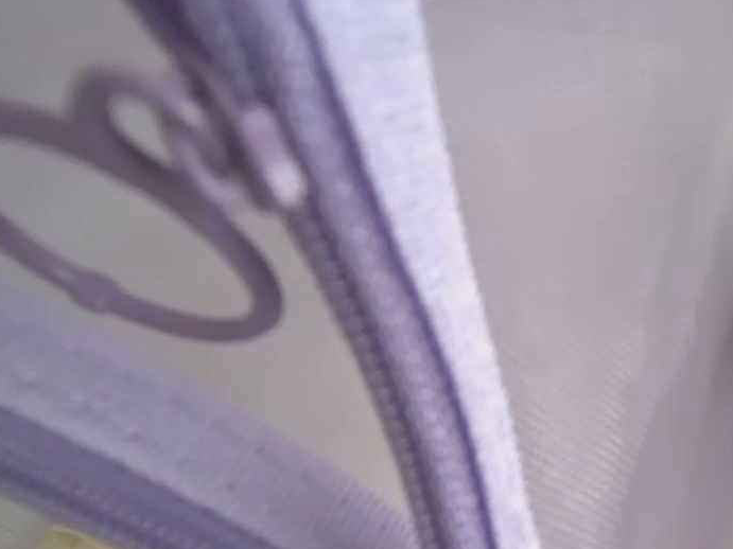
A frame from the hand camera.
[request] how about pixel <466, 534>, is it farther than 30 millimeters from the camera
[reply] Yes.
[request] how about pixel <458, 524>, is it farther than 90 millimeters from the camera
[reply] No.
[request] how about pixel <421, 238>, is it farther than 89 millimeters from the camera
[reply] No.
[request] how about pixel <423, 546>, is it farther than 30 millimeters from the camera
[reply] Yes.
[request] how about pixel <335, 66>, is it farther than 30 millimeters from the camera
[reply] Yes.
[request] how about pixel <418, 353>, is it farther than 27 millimeters from the camera
[reply] Yes.
